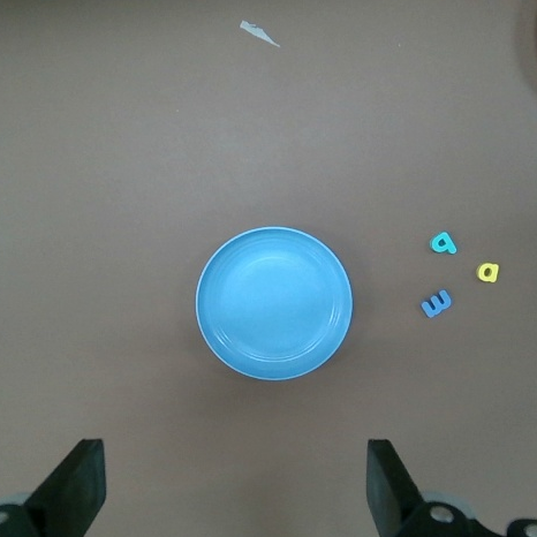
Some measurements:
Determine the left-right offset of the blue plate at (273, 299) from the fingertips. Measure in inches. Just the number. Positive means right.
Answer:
0.8
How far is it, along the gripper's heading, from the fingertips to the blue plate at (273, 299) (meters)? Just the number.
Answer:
0.420
